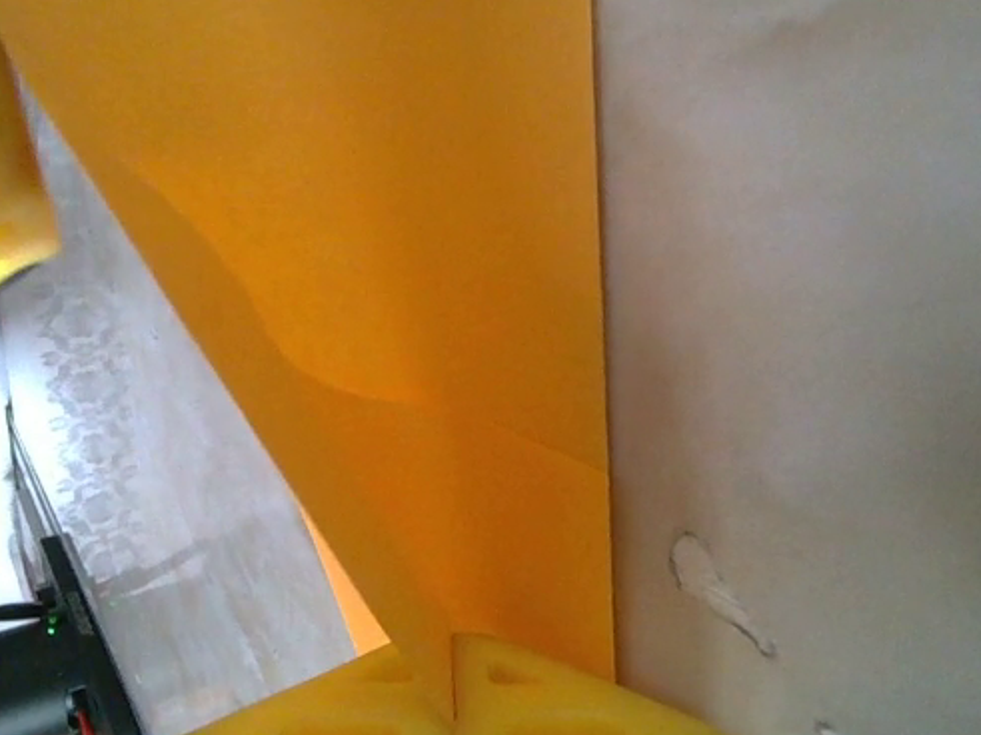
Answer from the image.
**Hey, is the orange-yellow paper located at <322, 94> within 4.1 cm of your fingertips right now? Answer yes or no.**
no

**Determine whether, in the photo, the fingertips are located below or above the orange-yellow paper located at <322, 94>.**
below

